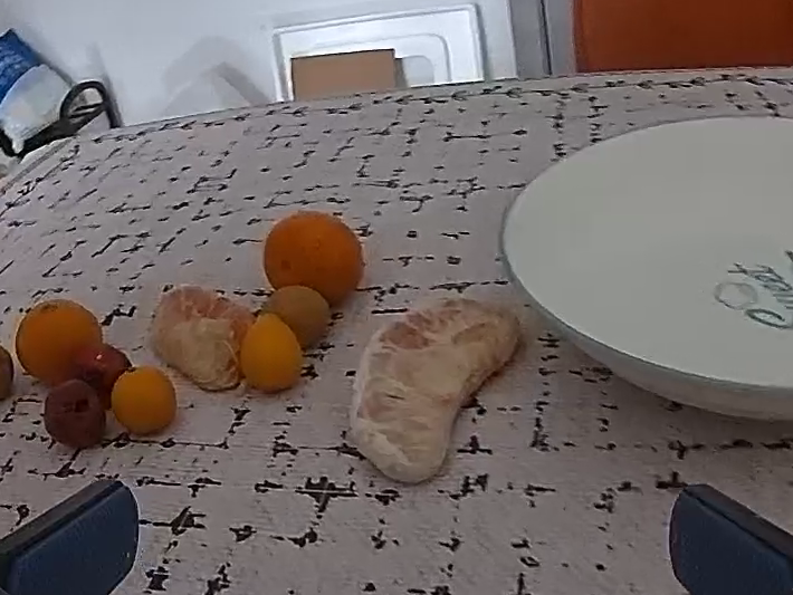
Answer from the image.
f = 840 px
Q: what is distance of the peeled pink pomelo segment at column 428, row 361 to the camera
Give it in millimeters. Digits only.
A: 290
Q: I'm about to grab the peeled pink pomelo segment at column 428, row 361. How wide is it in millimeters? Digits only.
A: 40
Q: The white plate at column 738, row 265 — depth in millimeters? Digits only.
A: 325
